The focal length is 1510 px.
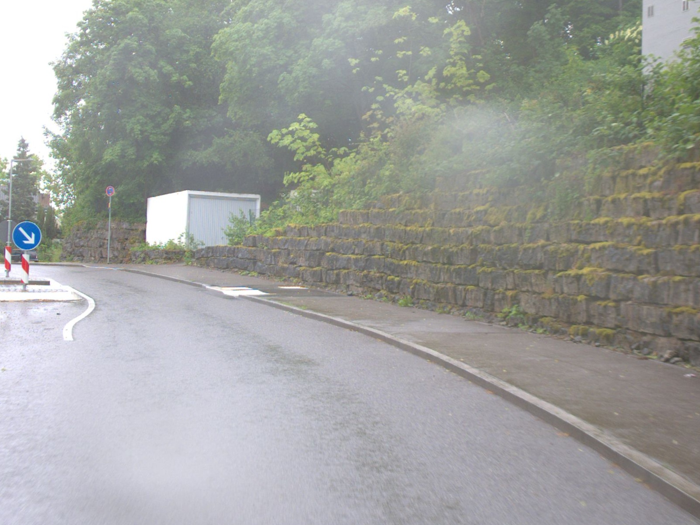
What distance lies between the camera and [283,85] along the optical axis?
166 ft

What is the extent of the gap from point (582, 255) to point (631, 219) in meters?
1.35

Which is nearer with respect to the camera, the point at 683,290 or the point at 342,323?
the point at 683,290

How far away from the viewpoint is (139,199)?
6323 cm

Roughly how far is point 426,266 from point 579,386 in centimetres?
1560

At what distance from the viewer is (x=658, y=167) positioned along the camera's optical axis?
20.4 metres

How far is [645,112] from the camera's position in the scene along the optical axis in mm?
22523

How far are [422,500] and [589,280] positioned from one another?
41.4 feet

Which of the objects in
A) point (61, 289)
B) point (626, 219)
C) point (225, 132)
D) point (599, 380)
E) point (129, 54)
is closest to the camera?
point (599, 380)

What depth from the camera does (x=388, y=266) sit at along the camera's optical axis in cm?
3335

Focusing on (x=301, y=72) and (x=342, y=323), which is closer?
(x=342, y=323)

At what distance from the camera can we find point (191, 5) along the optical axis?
6582 cm

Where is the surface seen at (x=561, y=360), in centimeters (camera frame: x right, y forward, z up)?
(248, 1776, -115)

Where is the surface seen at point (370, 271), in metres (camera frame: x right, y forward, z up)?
(0.47, 34.76, -0.21)

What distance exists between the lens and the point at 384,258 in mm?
33995

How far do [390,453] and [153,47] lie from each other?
54.1m

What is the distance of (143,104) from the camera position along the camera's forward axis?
63.4 m

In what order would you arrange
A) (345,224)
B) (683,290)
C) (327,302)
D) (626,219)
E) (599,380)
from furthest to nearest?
1. (345,224)
2. (327,302)
3. (626,219)
4. (683,290)
5. (599,380)

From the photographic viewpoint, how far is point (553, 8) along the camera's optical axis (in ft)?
172

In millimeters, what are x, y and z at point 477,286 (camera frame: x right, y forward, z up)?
(2298, 27255, -434)

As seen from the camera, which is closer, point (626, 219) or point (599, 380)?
point (599, 380)

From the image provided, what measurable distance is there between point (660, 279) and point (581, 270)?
354 cm

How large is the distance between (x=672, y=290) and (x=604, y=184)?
4749mm
